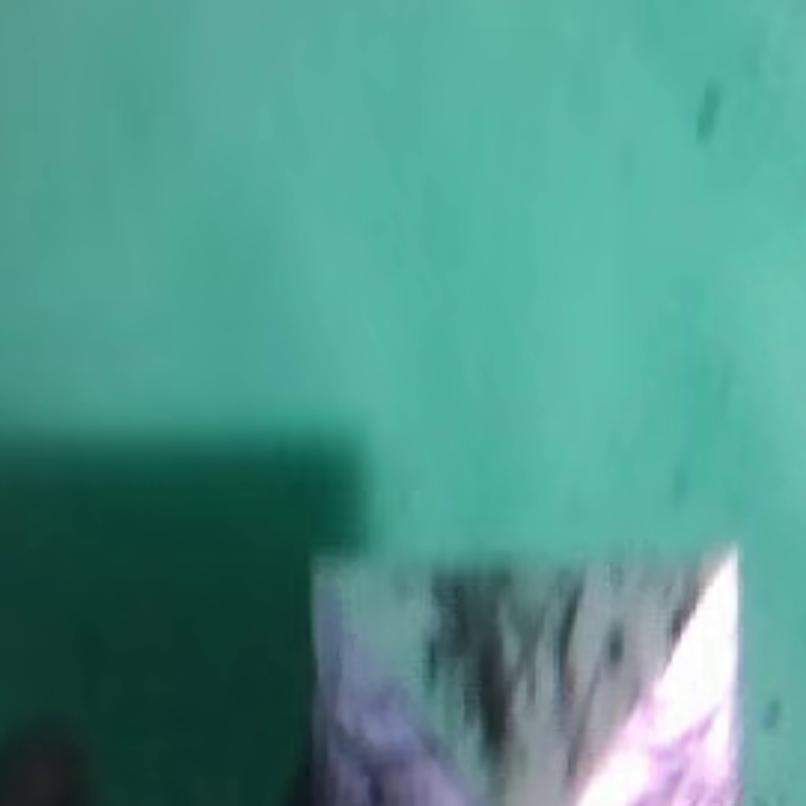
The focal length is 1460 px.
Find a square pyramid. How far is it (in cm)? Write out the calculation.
Pixel: (524, 724)
Edge pixels: (316, 788), (738, 781)
Apparent size = √((738 - 316)² + (788 - 781)²) = 422 px
True size ≈ 5.4 cm
Depth = focal length · true size / apparent size = 1460 · 5.4 / 422 = 18.7 cm
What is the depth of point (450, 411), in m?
0.27
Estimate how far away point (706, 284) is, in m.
0.27
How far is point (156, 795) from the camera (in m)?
0.26
